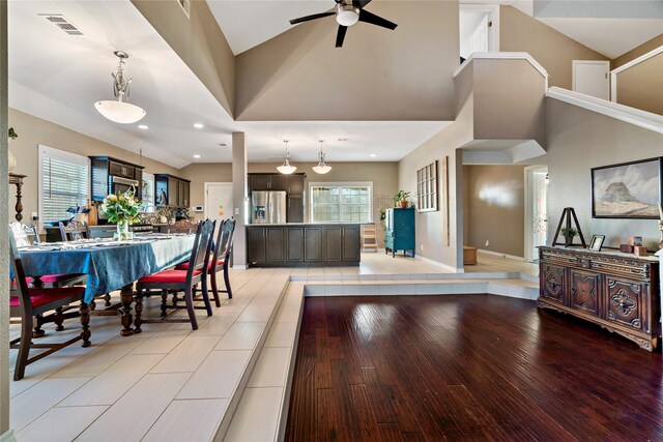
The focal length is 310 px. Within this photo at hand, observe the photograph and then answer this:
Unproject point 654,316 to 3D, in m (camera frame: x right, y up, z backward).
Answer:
(2.84, -0.84, -2.72)

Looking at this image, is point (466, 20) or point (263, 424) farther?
point (466, 20)

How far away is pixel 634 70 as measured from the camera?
491cm

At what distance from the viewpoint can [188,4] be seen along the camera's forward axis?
3320 millimetres

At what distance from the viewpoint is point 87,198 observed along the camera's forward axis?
17.8ft

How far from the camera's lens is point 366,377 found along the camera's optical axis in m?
2.27

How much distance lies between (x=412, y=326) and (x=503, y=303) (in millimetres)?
1757

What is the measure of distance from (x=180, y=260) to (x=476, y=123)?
4.39 m

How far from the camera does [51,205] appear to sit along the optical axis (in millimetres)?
4660

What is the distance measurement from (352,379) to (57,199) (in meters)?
5.30

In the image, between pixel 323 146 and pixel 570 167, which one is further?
pixel 323 146

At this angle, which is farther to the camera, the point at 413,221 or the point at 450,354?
the point at 413,221

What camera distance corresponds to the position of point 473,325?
11.1 ft

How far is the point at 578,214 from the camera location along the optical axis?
4.10 m

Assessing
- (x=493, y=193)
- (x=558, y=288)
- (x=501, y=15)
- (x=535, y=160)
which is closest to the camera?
(x=558, y=288)

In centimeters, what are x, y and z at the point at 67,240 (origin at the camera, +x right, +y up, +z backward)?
(-272, -20, -319)

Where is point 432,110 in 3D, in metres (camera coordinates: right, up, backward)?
(1.69, 1.85, -5.16)

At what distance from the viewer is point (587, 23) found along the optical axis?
6.01 meters

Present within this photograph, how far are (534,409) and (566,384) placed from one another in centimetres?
50

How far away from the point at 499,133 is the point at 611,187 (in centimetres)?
160

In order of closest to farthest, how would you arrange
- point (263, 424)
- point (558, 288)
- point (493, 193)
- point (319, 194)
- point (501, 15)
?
point (263, 424) → point (558, 288) → point (501, 15) → point (493, 193) → point (319, 194)

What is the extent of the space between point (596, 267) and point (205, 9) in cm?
538

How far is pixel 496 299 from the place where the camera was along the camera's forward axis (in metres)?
4.48
